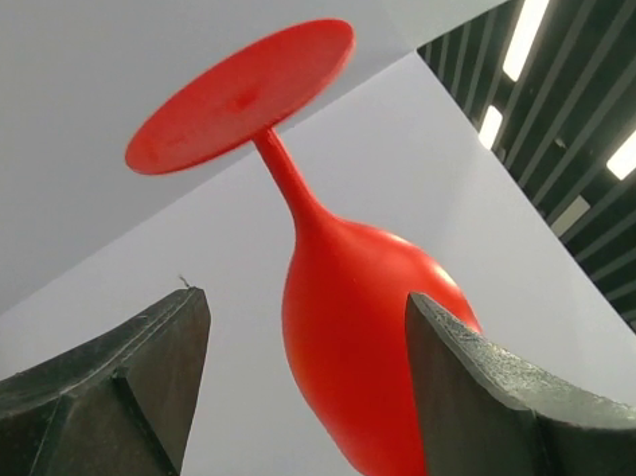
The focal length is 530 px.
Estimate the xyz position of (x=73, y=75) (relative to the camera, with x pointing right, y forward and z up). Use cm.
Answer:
(-27.9, 59.8, 18.4)

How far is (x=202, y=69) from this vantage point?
69.6 centimetres

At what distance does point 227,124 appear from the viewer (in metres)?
0.135

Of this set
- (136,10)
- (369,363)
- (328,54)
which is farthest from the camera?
(136,10)

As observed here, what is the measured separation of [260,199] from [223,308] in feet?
0.649

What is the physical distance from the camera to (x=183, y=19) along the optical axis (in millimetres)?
612

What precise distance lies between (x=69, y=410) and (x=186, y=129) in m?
0.093

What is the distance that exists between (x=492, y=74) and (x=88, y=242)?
2.702 meters

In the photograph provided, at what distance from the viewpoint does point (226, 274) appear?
0.886 meters

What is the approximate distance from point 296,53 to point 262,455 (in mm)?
747

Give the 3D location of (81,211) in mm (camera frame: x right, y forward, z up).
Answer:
(-365, 810, 40)

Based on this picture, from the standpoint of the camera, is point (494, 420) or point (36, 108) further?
point (36, 108)

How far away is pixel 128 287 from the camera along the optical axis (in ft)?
2.962

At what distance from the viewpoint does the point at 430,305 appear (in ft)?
0.415

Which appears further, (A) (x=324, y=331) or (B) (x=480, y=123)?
(B) (x=480, y=123)

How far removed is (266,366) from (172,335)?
29.10 inches

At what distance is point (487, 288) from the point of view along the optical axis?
85.5cm

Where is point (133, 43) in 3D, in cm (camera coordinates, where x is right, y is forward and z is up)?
(-21.2, 60.5, 22.4)

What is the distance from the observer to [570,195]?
302.6 centimetres

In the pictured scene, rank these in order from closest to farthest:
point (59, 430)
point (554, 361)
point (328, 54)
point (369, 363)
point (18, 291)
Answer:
1. point (59, 430)
2. point (328, 54)
3. point (369, 363)
4. point (554, 361)
5. point (18, 291)

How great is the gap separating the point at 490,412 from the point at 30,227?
83.5 centimetres

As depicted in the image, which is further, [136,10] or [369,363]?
[136,10]

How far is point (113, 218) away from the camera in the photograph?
0.875 metres
